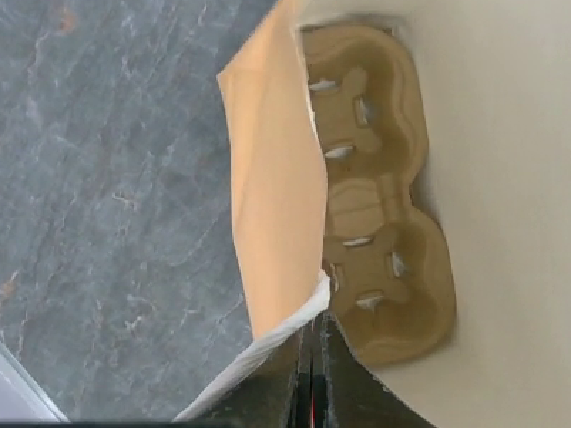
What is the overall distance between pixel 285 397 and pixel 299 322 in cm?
4.6

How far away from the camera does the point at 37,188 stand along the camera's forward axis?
1.579ft

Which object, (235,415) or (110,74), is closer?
(235,415)

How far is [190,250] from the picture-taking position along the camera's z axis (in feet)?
1.492

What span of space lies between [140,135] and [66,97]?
68 mm

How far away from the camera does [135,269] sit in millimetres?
472

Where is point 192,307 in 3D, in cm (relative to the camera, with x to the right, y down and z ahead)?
(-7.6, 7.8, 46.5)

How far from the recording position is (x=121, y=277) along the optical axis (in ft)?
1.568

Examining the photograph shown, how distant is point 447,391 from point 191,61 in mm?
293

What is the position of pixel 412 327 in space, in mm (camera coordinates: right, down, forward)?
(63, 57, 273)

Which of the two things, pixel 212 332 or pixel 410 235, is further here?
pixel 212 332

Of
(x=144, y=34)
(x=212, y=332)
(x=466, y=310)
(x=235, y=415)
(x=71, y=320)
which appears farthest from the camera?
(x=71, y=320)

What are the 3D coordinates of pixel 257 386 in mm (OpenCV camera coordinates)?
(-5, 29, 92)

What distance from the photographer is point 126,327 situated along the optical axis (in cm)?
48.8

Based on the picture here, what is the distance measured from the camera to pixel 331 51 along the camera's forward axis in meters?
0.276

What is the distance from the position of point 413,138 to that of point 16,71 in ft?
1.128

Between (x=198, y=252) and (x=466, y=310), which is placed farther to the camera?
(x=198, y=252)

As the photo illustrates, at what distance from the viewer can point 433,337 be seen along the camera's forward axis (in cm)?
27.1

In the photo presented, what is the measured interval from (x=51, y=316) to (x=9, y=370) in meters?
0.089

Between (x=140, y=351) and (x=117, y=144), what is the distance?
0.179m

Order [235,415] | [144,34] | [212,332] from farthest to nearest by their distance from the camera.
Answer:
[212,332] > [144,34] > [235,415]

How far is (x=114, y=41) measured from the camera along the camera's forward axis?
43.5 cm

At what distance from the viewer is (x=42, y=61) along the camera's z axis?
0.455 metres
